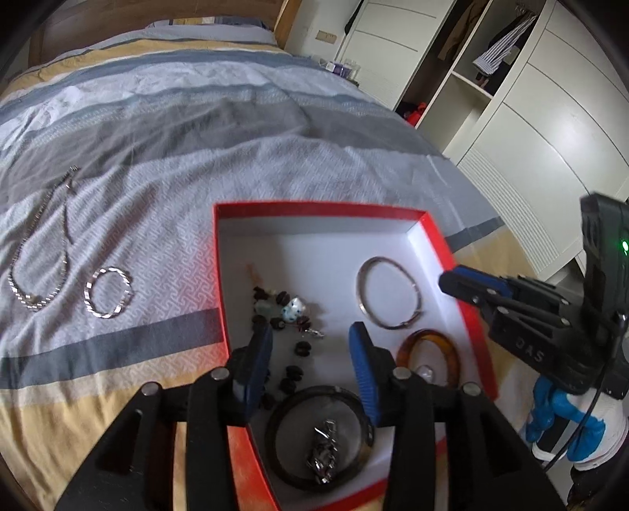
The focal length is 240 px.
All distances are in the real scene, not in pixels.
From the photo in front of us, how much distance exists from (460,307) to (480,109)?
1.798m

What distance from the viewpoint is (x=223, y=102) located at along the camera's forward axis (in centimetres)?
30.2

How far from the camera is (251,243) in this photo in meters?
0.180

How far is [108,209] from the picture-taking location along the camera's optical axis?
15.4 cm

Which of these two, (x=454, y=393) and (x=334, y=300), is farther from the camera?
(x=334, y=300)

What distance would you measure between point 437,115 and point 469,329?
1.526 metres

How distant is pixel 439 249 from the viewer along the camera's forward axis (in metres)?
0.218

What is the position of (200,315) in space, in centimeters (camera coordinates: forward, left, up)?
(14.3, 7.2, -3.3)

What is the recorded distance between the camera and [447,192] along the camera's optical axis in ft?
1.177

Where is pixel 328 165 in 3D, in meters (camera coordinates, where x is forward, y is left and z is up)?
(0.270, -0.021, 0.118)

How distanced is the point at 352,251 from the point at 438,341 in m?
0.118

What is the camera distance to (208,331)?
0.139m

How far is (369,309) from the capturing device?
7.51 inches

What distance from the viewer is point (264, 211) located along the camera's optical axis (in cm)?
16.7

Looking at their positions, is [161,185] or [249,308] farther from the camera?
[161,185]

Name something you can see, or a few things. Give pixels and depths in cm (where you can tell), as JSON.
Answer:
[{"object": "white wardrobe", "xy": [530, 118]}, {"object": "silver bangle", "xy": [359, 291]}, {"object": "red box", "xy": [319, 207], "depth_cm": 18.3}, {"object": "dark bead bracelet", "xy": [283, 298]}, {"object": "amber bangle", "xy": [404, 345]}, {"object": "silver chain bracelet", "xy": [91, 302]}]

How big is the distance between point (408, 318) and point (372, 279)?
4.9 cm

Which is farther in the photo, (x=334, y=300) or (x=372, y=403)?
(x=334, y=300)
